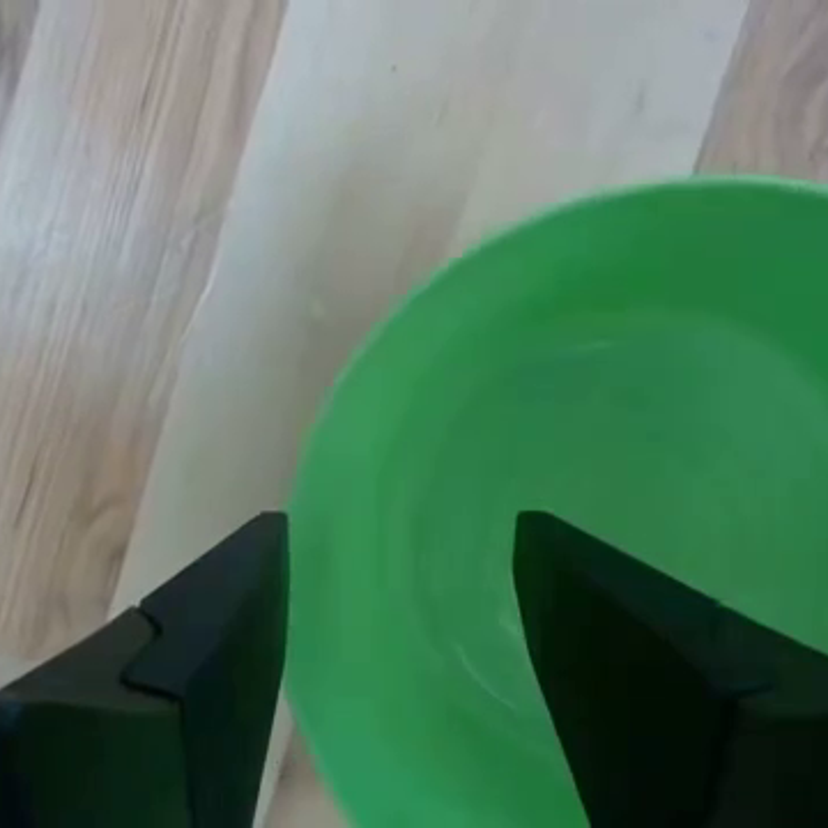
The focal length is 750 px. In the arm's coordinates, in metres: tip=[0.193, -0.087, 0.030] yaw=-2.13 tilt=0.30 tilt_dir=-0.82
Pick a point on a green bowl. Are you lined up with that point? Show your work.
Green bowl: at (725, 366)
Where the gripper would land: (380, 513)
Error right in the image ≈ 0.066 m
Error up in the image ≈ 0.027 m
Image right, in the arm's axes = (cos(yaw), sin(yaw)) = (cos(-2.13), sin(-2.13)) = (-0.531, -0.848)
Image up, in the arm's axes = (-sin(yaw), cos(yaw)) = (0.848, -0.531)
Move = error right × image right + error up × image up = 0.066 × (-0.531, -0.848) + 0.027 × (0.848, -0.531) = (-0.012, -0.070) m
Goal = tip + move = (0.193, -0.087) + (-0.012, -0.070) = (0.181, -0.157) m
Length of the move = √((-0.012)² + (-0.070)²) = 0.071 m
Lined up (within 0.02 m)? 0.071 ≥ 0.02, so no
